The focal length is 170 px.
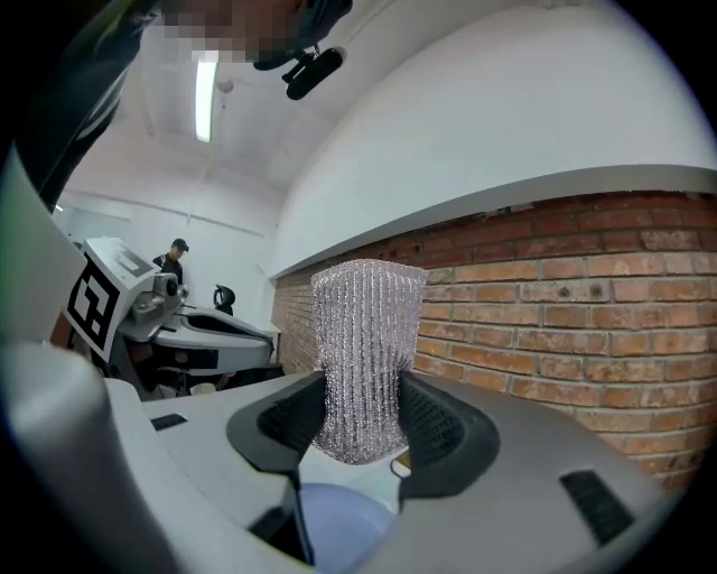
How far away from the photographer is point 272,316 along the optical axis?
7.130ft

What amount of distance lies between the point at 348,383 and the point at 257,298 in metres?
2.568

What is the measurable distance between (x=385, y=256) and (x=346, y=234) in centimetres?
21.2

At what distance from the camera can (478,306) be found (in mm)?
430

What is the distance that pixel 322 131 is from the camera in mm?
1599

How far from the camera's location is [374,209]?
65.7 centimetres

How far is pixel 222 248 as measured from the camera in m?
1.906

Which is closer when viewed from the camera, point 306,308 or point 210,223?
point 306,308

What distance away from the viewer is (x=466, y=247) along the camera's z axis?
1.592 ft

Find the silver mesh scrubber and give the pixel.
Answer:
[364,331]

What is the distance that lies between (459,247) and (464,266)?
6.8 cm

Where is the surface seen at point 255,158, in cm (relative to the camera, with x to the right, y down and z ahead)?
(-159.9, -191.1, 191.1)

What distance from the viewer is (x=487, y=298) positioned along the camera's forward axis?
1.357 feet

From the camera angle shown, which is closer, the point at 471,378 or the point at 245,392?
the point at 245,392

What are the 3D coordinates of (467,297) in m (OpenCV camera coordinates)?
(0.311, 0.032, 0.459)

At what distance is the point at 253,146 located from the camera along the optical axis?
170.4 cm

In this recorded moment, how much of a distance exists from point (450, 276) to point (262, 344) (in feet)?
1.761

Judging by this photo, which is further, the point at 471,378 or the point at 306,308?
the point at 306,308
